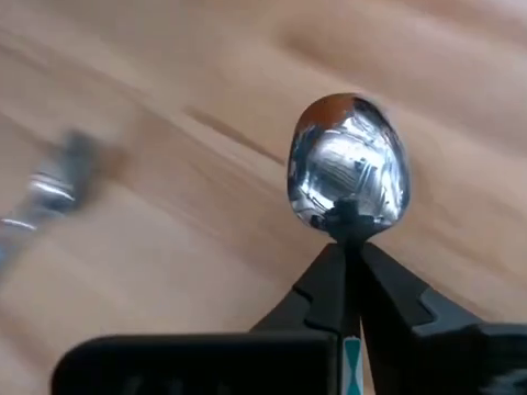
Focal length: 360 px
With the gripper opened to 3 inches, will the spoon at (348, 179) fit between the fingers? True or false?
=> true
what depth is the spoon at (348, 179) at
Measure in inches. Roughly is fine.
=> 4 inches
